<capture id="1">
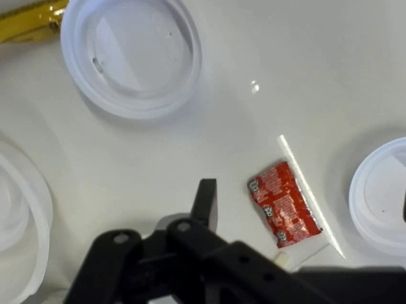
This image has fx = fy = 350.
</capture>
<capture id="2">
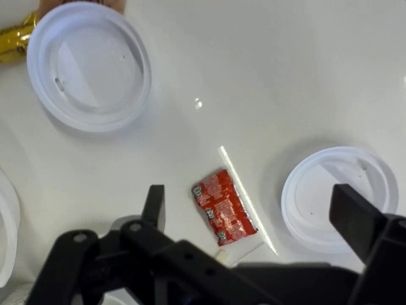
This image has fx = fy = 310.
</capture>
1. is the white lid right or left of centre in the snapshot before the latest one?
left
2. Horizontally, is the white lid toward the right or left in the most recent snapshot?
left
